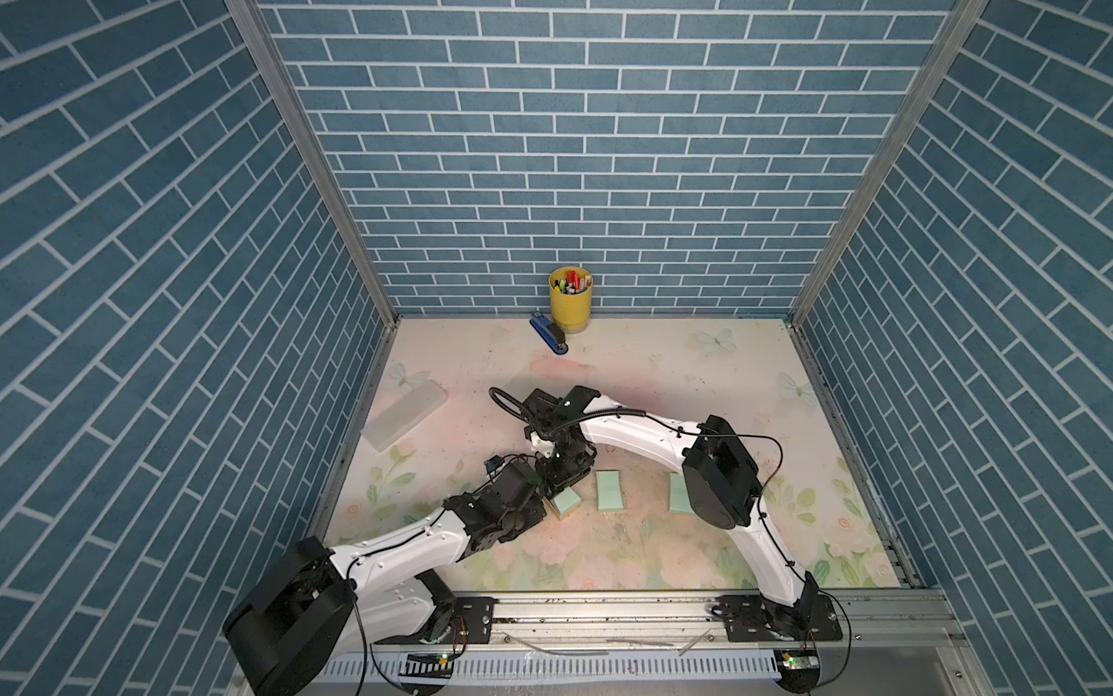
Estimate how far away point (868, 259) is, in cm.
97.7
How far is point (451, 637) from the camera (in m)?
0.731
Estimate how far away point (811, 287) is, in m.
1.175
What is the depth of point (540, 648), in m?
0.730
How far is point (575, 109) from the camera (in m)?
0.839
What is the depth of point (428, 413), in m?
1.026
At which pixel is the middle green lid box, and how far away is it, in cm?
(609, 485), 89.2 cm
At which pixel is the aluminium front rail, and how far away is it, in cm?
(541, 645), 73.2 cm
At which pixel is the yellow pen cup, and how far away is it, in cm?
(573, 313), 114.5 cm
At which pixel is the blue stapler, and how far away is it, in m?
(548, 331), 1.150 m
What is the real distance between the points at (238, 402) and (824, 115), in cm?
120.3
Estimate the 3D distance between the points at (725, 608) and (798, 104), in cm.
96.1
